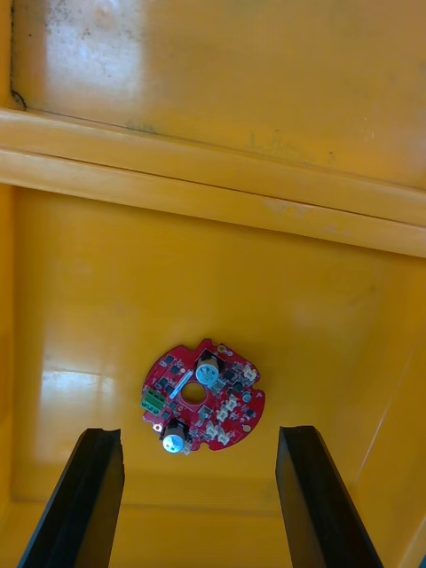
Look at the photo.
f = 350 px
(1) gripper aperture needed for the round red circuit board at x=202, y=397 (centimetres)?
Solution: Roughly 9.1 centimetres.
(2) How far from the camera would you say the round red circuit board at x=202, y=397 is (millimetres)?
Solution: Looks like 266 millimetres.
